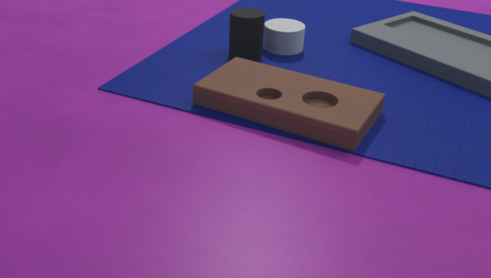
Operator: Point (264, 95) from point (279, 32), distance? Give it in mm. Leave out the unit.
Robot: 82
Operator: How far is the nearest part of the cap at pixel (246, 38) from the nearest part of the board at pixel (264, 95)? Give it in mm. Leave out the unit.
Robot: 20
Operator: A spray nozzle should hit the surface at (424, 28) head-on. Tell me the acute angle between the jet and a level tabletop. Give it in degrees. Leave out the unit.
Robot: 90
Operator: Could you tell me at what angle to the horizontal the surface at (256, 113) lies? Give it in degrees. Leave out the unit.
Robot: 90
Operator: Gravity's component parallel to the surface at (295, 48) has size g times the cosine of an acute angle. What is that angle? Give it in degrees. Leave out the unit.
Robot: 0
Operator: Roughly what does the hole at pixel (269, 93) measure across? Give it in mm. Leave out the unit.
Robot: 15
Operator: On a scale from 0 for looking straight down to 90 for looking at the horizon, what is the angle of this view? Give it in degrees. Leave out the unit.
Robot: 59
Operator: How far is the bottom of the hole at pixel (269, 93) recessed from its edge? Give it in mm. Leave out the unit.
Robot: 5
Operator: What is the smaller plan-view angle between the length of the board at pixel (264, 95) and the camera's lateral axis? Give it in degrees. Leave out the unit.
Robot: 28
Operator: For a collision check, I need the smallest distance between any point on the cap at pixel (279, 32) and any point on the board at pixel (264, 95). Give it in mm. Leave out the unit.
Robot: 45
